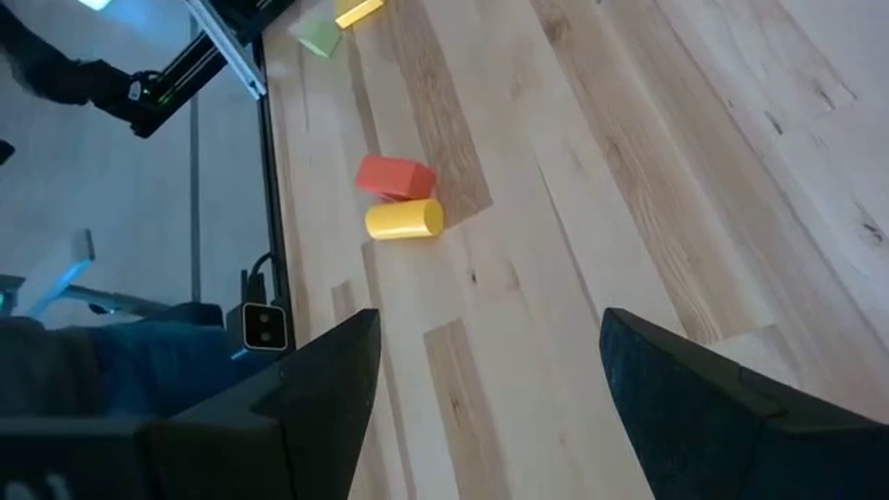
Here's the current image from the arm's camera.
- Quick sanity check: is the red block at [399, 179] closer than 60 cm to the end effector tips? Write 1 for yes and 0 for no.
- 1
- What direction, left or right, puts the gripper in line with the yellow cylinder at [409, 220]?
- Left
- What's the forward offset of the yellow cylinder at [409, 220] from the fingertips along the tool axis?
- Approximately 252 mm
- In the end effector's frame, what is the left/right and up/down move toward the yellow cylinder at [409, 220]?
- Left by 46 mm, down by 46 mm
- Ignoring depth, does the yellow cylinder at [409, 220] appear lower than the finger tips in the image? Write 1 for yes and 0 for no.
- 0
